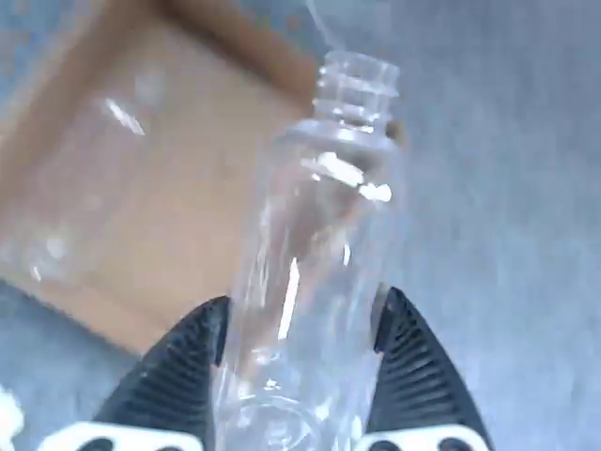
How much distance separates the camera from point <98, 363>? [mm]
About 230mm
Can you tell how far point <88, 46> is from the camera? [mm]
About 190mm
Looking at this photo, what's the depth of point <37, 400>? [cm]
About 22.7cm
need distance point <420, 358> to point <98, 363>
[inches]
About 7.8in
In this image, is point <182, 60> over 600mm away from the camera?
No
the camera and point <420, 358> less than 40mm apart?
No
